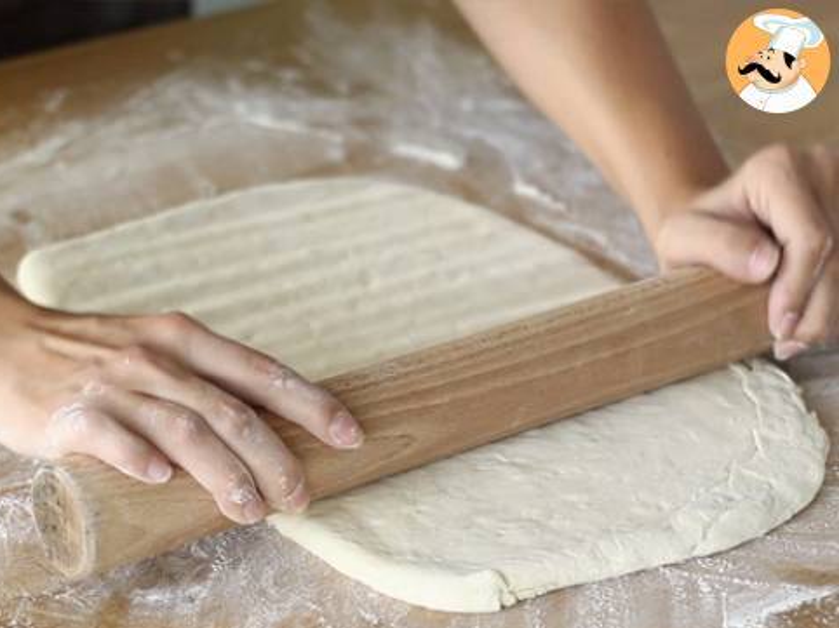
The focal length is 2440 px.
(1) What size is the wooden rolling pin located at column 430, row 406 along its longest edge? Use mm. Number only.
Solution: 350
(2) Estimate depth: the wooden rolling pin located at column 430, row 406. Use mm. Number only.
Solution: 1114
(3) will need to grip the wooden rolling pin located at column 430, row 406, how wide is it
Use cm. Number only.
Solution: 4.8
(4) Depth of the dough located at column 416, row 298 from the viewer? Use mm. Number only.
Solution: 1276
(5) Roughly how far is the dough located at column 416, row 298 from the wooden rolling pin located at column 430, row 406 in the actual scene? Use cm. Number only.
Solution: 17.1
